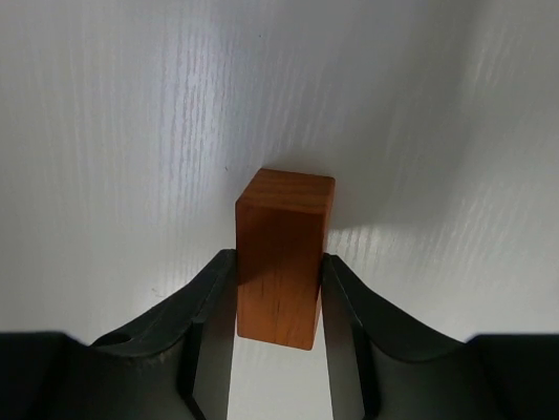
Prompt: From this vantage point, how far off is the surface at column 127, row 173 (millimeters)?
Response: The surface at column 127, row 173 sits about 171 millimeters away.

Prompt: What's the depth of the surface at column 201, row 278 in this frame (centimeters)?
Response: It's about 11.5 centimeters away.

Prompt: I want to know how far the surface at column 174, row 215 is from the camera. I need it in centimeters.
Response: 17.5 centimeters.

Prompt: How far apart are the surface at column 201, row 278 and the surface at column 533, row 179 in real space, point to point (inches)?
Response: It's about 4.4 inches.

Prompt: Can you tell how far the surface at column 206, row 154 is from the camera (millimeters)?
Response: About 159 millimeters from the camera.

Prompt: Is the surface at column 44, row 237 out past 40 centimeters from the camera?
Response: No.

